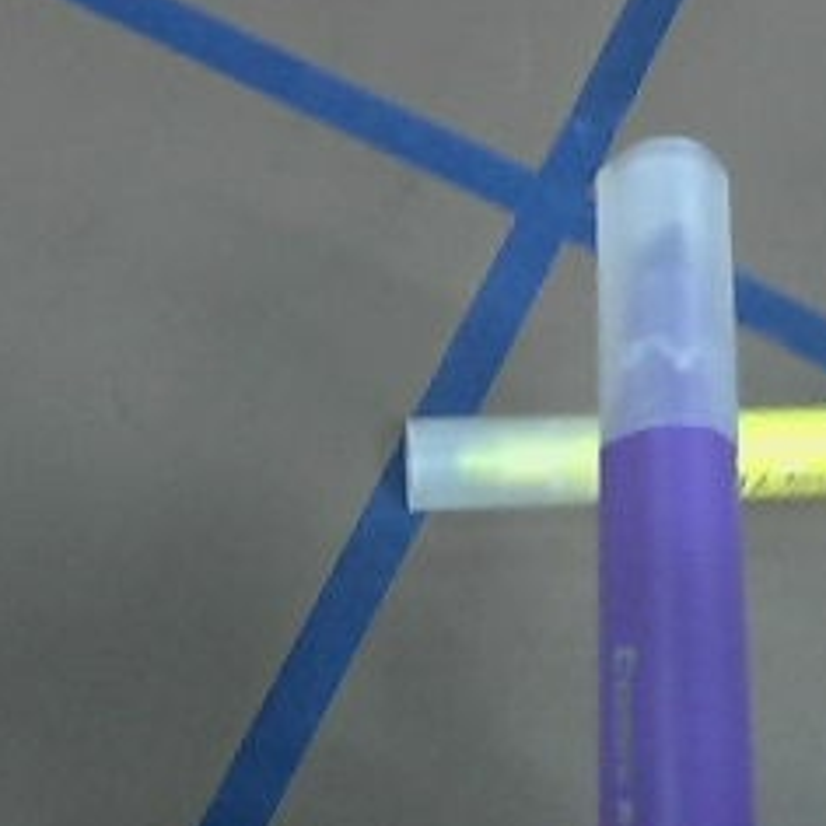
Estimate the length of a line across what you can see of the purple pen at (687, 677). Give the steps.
Real span ≈ 1.4 cm
Opposite edges: (604, 680), (748, 675)
Span in the image = √((748 - 604)² + (680 - 675)²) = 144 px
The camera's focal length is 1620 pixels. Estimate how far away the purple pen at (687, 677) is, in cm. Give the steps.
Depth = focal length × real span / span in the image = 1620 × 1.4 / 144 = 15.8 cm
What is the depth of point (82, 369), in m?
0.294
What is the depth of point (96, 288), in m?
0.300
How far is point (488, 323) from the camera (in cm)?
30.9
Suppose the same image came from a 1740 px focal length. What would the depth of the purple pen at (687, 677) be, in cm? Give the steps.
Depth = focal length × real span / span in the image = 1740 × 1.4 / 144 = 16.9 cm
